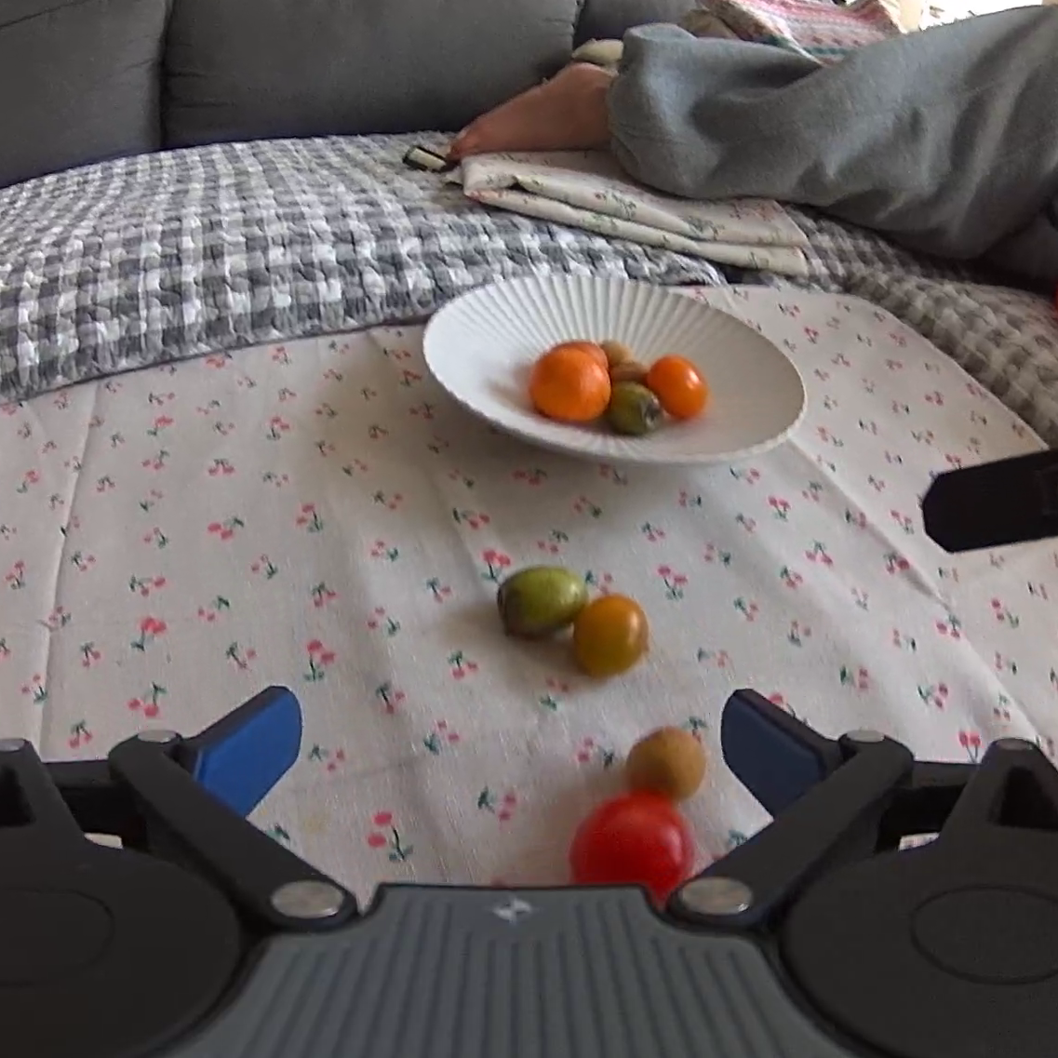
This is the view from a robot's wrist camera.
Question: If the robot picked up the green fruit located at (541, 601) and set it down at the white ribbed plate located at (743, 364), would the object move farther from the camera or closer to the camera? Return JSON.
Answer: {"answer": "farther"}

Question: Seen in the photo, is the green fruit located at (541, 601) positioned left or right of the white ribbed plate located at (743, 364)? Return JSON.
Answer: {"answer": "left"}

Question: To move the red tomato located at (632, 848) onto the spot where the green fruit located at (541, 601) is, which way and how far in camera left/right, up/down and forward/back? Give it in mm. Count right and down and forward as positive. Return JSON.
Answer: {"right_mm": -24, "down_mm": -66, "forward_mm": 82}

Question: From where the camera sits, is the tan fruit located at (666, 761) closer or farther than the white ribbed plate located at (743, 364)? Return JSON.
Answer: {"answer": "closer"}

